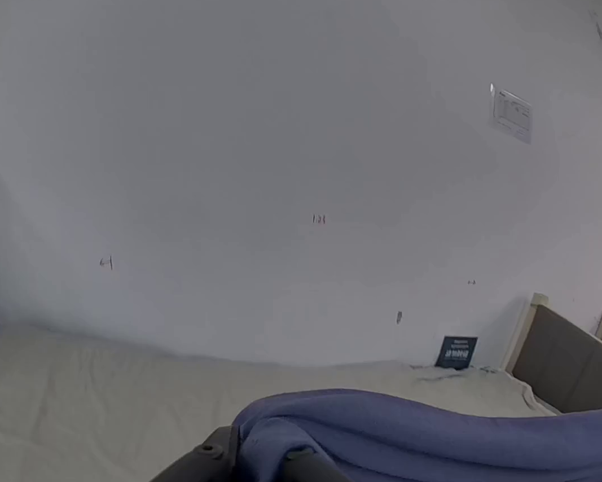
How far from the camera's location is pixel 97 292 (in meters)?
0.89

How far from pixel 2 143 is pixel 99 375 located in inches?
34.37

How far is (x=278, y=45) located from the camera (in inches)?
33.16

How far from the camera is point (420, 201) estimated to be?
0.99 metres

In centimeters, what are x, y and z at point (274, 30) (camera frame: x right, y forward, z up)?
(-5.6, 82.9, 63.0)

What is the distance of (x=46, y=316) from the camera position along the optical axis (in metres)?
0.87

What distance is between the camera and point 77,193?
2.727ft

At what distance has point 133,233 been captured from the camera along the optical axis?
0.88 m

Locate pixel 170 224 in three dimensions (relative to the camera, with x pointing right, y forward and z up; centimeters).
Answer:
(-38.3, 89.6, 5.5)

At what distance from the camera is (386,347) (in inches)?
42.40

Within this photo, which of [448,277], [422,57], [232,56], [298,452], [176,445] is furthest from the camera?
[448,277]

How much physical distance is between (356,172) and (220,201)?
411mm

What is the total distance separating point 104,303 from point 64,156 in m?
0.50

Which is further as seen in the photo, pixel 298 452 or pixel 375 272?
pixel 375 272

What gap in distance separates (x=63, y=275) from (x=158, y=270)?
0.36 m

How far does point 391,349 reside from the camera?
108.3 centimetres

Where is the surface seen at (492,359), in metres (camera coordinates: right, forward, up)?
(0.852, 1.179, -0.471)

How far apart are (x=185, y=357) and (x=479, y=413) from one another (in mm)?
964

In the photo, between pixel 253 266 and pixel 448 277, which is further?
pixel 448 277

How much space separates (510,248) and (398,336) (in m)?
0.56

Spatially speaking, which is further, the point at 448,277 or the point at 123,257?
the point at 448,277

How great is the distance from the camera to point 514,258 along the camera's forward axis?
109.3cm

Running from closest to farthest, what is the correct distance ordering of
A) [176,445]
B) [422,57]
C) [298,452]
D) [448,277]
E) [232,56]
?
1. [298,452]
2. [176,445]
3. [232,56]
4. [422,57]
5. [448,277]
